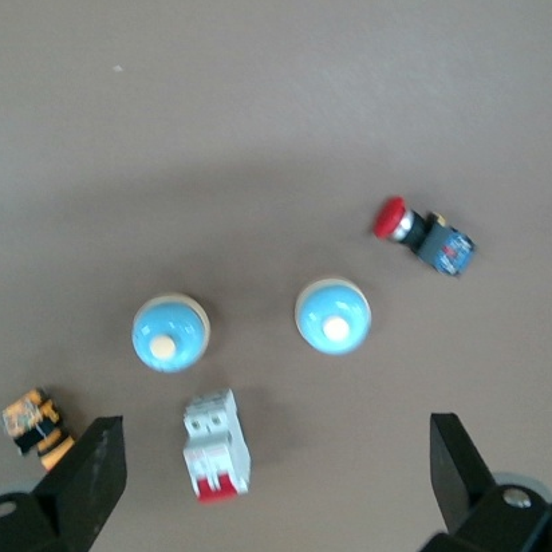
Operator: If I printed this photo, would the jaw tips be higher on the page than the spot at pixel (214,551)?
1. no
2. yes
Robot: 2
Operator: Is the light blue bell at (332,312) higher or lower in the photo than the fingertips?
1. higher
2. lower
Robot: 1
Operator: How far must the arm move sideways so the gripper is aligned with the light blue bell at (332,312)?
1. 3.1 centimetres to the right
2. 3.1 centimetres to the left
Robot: 1
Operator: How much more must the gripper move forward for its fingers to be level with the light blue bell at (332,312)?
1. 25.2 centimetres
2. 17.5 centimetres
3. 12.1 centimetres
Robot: 1
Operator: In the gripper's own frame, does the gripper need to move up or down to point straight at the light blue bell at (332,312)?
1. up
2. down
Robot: 2
